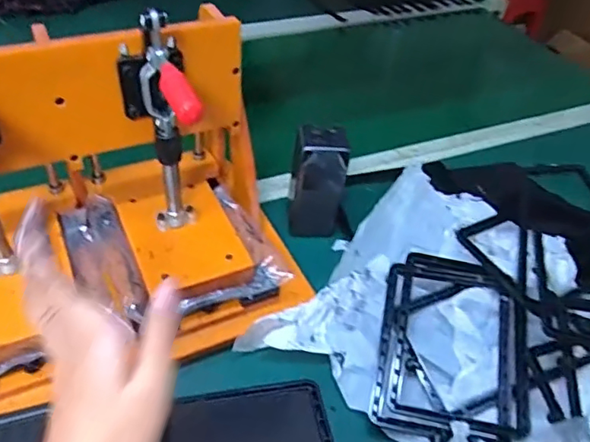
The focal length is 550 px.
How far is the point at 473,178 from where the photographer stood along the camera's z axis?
0.746 meters

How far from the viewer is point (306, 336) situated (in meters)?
0.531

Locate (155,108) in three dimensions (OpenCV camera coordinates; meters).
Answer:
(-0.119, -0.096, 0.465)

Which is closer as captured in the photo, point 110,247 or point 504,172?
point 110,247

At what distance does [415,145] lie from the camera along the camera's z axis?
80.7 cm

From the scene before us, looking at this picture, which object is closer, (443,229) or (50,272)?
(50,272)

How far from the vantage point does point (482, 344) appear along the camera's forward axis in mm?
520

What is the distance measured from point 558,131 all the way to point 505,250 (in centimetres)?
37.7

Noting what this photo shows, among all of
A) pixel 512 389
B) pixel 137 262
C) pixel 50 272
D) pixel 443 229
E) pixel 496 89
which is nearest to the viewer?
pixel 50 272

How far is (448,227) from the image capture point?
63.1cm

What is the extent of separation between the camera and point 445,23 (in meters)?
1.214

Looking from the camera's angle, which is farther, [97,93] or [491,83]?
[491,83]

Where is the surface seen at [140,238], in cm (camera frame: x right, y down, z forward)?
(-15.5, 1.7, 54.5)

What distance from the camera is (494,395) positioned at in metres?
0.486

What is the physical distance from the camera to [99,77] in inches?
19.21

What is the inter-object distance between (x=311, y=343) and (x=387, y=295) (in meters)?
0.091

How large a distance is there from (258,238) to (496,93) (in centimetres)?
83.6

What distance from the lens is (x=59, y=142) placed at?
0.492 meters

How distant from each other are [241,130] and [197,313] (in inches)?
7.64

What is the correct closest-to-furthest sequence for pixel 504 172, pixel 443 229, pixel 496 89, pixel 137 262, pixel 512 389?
pixel 512 389
pixel 137 262
pixel 443 229
pixel 504 172
pixel 496 89

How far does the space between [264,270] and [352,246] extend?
0.122m

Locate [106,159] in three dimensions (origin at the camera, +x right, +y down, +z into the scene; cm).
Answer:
(-21.4, -7.0, 62.0)

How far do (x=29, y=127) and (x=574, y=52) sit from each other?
2260 mm
